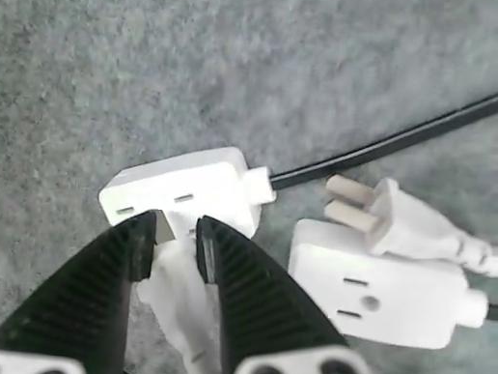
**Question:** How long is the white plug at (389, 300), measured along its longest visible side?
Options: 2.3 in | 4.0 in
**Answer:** 2.3 in

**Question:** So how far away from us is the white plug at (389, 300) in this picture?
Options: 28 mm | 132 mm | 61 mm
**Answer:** 132 mm

